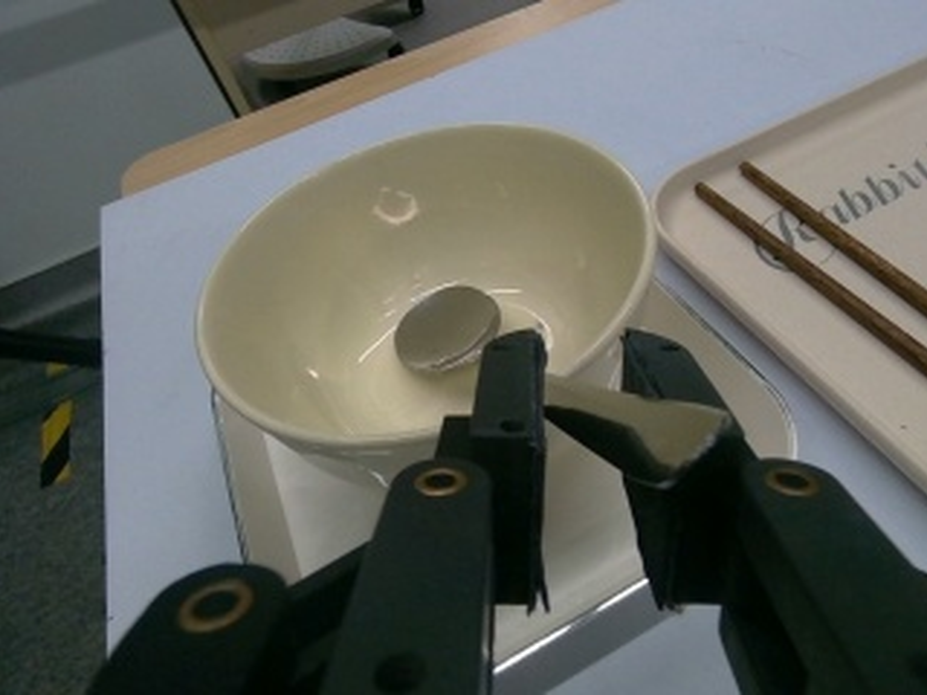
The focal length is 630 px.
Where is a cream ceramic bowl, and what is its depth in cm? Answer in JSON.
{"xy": [496, 209], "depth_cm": 21.3}
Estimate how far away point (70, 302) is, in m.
1.343
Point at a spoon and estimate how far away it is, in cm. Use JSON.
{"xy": [444, 325], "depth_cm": 20.7}
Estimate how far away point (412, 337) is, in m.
0.206
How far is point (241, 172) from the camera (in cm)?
34.5
